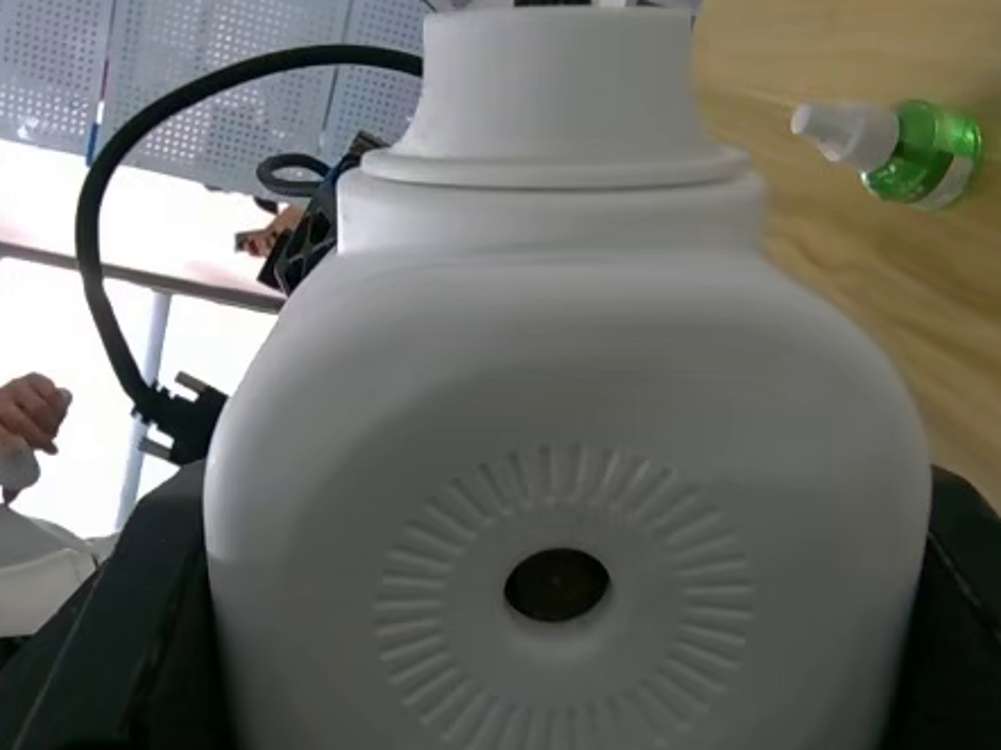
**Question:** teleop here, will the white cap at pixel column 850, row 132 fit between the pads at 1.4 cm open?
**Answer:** no

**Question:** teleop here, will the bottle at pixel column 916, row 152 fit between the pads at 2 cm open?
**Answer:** no

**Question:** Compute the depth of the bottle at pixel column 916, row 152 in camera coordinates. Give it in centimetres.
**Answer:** 39.3

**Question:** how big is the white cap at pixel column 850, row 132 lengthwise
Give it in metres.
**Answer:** 0.039

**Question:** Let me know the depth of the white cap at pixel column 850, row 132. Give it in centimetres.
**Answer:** 38.6

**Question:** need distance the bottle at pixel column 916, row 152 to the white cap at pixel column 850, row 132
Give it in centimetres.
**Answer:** 3.5

